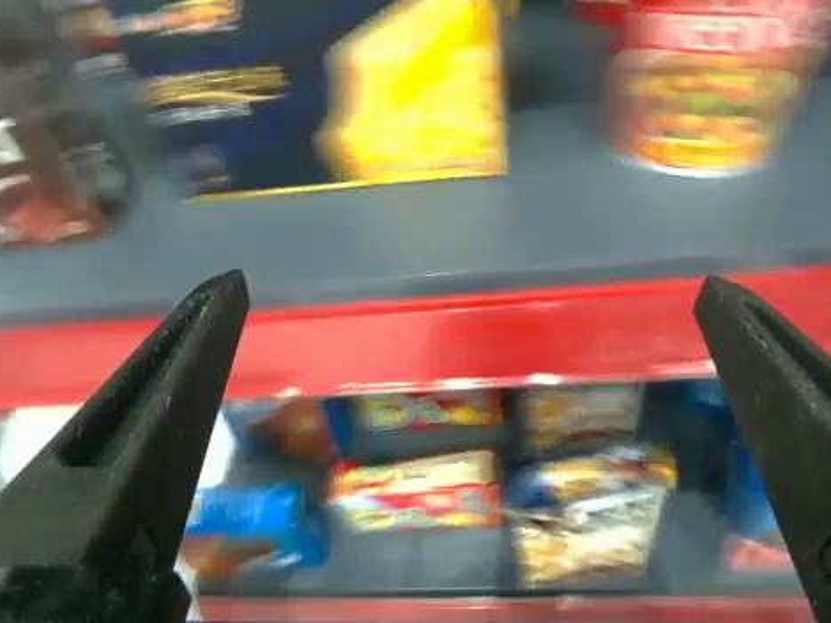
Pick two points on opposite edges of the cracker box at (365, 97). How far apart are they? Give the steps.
Physical size ≈ 15.5 cm
Opposite edges: (149, 97), (503, 97)
Size in pixels = 503 − 149 = 354 px
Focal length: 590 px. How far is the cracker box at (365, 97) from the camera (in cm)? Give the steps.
Distance = focal length × physical size ÷ size in pixels = 590 × 15.5 ÷ 354 = 25.8 cm
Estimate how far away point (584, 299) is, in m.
0.224
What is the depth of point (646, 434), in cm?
59.2
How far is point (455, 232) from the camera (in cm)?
25.3
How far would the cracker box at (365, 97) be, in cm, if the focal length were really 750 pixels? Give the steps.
Distance = focal length × physical size ÷ size in pixels = 750 × 15.5 ÷ 354 = 32.8 cm
